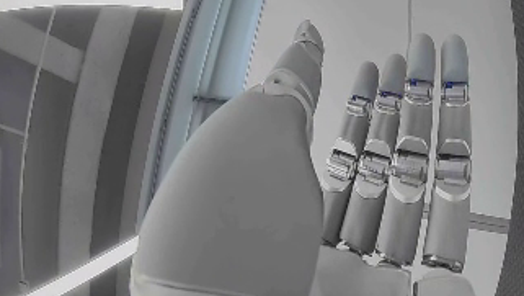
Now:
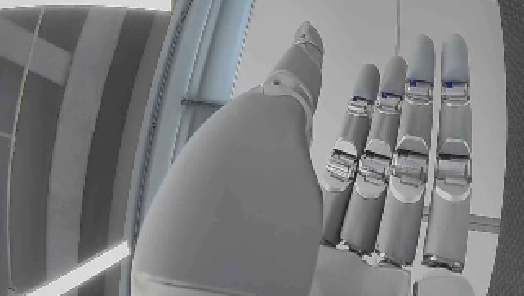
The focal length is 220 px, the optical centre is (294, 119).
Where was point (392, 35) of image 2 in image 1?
[403, 33]
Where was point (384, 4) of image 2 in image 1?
[395, 1]
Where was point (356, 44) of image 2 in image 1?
[367, 43]
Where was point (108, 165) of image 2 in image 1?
[120, 161]
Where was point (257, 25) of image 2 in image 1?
[268, 23]
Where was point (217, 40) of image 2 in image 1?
[228, 37]
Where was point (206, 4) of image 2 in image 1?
[217, 1]
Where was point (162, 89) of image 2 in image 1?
[173, 86]
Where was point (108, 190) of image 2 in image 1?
[120, 185]
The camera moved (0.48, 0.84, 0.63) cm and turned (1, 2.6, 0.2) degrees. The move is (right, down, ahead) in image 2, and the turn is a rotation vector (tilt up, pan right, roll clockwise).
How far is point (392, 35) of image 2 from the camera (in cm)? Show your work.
Same point in image 1: (403, 33)
Lens distortion: too large to triangulate
Depth ≈ 85.0 cm
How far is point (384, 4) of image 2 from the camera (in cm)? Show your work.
Same point in image 1: (395, 1)
Lens distortion: too large to triangulate
Depth ≈ 88.0 cm
